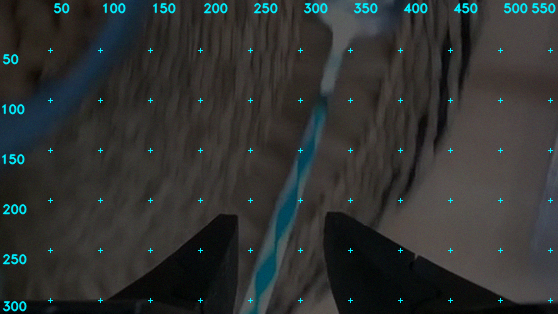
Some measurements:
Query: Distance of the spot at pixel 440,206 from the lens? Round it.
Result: 0.16 meters
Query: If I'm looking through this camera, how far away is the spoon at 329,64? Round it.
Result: 0.14 meters
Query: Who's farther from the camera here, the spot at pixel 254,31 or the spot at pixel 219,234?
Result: the spot at pixel 254,31
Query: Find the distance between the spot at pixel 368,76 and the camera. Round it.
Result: 0.15 meters
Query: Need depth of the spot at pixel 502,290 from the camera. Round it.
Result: 0.18 meters
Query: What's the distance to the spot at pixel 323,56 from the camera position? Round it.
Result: 0.14 meters
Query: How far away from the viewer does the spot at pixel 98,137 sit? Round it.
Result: 0.15 meters
